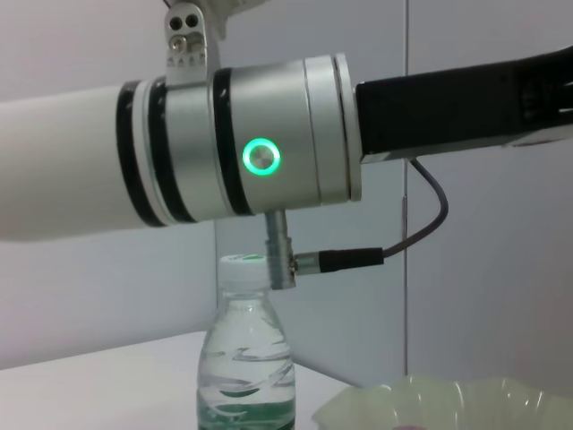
From where the picture was taken, the spot at x=483, y=288 is about 47.4 cm away.
The fruit plate at x=448, y=406 appears at a camera distance of 44.7 cm.
Comparing how far the spot at x=314, y=216 and the bottle at x=246, y=367 are from the camera, the farther is the spot at x=314, y=216.
The spot at x=60, y=29 sits deeper in the scene than the spot at x=406, y=281, by 16.9 cm.
The spot at x=254, y=44 and the spot at x=462, y=326 differ in depth, and the closer of them is the spot at x=462, y=326.
The distance between the camera and the spot at x=257, y=354 comes out to 31.3 cm.
